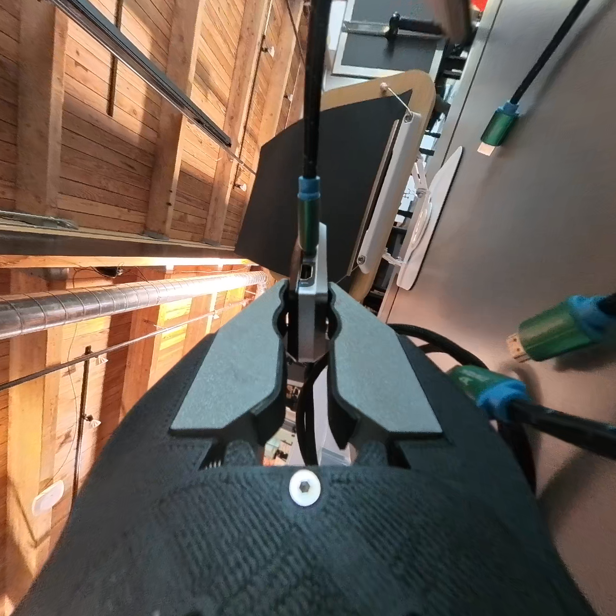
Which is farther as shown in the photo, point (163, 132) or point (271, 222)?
point (163, 132)

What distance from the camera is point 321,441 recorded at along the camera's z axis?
0.23 m

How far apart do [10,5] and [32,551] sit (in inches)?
181.92

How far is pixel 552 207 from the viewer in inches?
5.89

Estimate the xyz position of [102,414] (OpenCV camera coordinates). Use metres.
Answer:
(-2.744, 1.431, 3.456)

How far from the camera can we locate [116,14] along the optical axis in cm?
223.5

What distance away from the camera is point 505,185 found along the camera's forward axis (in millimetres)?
215

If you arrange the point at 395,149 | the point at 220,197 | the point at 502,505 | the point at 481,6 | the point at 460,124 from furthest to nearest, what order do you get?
the point at 220,197 > the point at 481,6 > the point at 460,124 > the point at 395,149 > the point at 502,505

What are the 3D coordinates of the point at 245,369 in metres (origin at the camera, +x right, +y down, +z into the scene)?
(-0.019, 0.019, 0.080)

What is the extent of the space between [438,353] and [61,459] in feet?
14.64

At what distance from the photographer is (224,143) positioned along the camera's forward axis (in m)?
3.51

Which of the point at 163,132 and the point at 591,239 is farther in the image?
the point at 163,132

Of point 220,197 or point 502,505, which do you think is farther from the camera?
point 220,197

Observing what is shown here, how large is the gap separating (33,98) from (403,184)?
2.81 meters

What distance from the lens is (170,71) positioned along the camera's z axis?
2.82 meters

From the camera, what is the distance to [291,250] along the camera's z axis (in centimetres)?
47.1

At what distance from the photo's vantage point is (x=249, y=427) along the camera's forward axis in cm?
6.7

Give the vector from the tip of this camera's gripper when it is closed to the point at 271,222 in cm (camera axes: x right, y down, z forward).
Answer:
(-7.5, -16.3, 39.1)

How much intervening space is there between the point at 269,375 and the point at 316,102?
0.10 meters

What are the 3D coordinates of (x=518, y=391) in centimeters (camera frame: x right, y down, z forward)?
(8.4, 3.3, 10.3)

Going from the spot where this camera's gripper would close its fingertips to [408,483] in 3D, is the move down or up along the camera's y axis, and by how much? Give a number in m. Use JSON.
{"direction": "down", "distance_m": 0.050}

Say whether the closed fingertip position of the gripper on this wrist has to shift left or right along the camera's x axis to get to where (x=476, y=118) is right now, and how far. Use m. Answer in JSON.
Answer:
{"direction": "right", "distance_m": 0.236}

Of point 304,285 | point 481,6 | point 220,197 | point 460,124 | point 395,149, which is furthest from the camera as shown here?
point 220,197

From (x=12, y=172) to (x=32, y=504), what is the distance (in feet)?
9.61

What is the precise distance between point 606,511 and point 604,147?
0.16 m

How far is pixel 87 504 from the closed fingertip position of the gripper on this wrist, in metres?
0.12

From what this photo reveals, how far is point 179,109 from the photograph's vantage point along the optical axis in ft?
8.83
